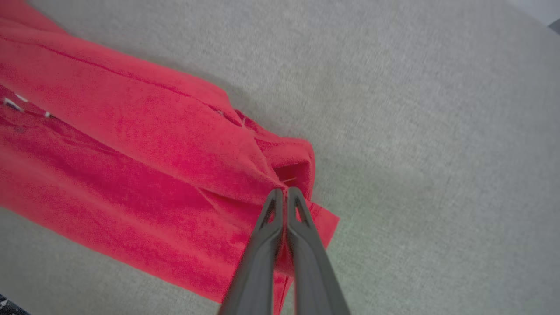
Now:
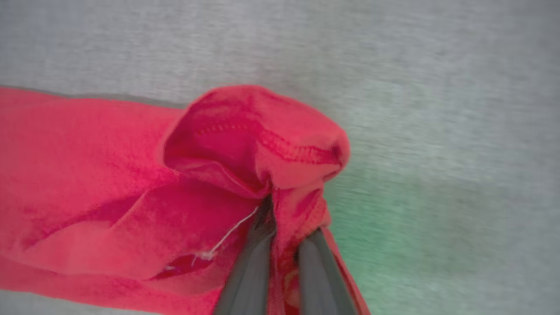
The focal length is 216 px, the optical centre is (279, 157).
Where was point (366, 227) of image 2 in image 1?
[381, 255]
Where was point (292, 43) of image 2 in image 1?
[372, 115]
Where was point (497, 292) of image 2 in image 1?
out of view
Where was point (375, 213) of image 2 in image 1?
[389, 247]
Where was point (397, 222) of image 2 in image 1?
[401, 257]
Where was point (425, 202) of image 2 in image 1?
[421, 249]
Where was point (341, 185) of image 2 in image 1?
[375, 222]
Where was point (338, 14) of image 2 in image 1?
[406, 109]
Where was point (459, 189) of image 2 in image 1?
[443, 247]
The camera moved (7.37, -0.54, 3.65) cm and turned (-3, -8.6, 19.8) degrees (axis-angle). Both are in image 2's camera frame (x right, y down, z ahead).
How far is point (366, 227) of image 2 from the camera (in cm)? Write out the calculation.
Match in image 1: (381, 255)
Lens distortion: small
Without the rotation = (381, 255) rotated by (3, 8.6, -19.8) degrees = (450, 202)
Shift in x = 450 - 366 = 84 px
Pixels from centre = 450 - 279 = 171 px
Depth = (focal length * move right - pixels from centre * move ahead) / shift = (216 * 7.37 - 171 * 3.65) / 84 = (1591.92 - 624.15) / 84 = 967.77 / 84 = 11.5 cm
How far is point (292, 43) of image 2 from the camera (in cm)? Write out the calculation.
Match in image 1: (372, 115)
Lens distortion: small
Without the rotation = (372, 115) rotated by (3, 8.6, -19.8) degrees = (390, 62)
Shift in x = 390 - 292 = 98 px
Pixels from centre = 390 - 279 = 111 px
Depth = (focal length * move right - pixels from centre * move ahead) / shift = (216 * 7.37 - 111 * 3.65) / 98 = (1591.92 - 405.15) / 98 = 1186.77 / 98 = 12.1 cm
